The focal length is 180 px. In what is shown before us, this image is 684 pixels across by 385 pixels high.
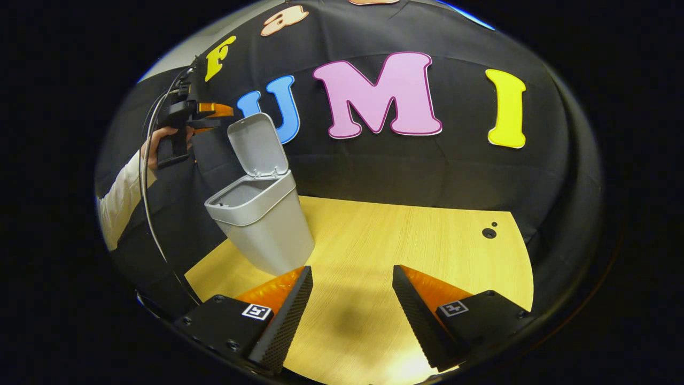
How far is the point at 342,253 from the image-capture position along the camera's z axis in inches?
20.40

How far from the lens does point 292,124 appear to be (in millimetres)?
565

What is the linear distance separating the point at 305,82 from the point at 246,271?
2.490 feet

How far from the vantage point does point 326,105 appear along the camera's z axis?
47.3cm

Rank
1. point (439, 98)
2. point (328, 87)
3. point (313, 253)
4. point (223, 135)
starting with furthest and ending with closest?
1. point (223, 135)
2. point (313, 253)
3. point (328, 87)
4. point (439, 98)

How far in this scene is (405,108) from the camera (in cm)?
38.9

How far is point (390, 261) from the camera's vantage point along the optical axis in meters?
0.455

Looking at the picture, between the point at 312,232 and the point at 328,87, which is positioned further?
the point at 312,232

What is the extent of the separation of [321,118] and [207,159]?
0.758 metres

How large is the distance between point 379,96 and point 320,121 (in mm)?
222

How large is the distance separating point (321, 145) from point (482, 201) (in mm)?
646

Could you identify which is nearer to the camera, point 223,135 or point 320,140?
point 320,140

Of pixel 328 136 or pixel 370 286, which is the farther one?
pixel 328 136

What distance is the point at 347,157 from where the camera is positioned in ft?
1.951

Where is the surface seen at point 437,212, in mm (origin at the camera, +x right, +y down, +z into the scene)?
(366, 69, 604)

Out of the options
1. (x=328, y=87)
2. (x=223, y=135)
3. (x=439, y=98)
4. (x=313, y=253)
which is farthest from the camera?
(x=223, y=135)

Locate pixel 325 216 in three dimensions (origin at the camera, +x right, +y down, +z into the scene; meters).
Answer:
(-0.079, 0.094, 0.714)

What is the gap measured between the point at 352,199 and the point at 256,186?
40.6 cm

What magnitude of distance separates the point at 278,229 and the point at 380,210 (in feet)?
1.429

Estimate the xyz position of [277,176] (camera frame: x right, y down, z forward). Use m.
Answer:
(-0.185, -0.064, 0.446)

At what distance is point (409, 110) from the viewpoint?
38.9cm

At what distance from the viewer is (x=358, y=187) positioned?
26.95 inches

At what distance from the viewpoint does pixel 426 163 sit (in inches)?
19.26
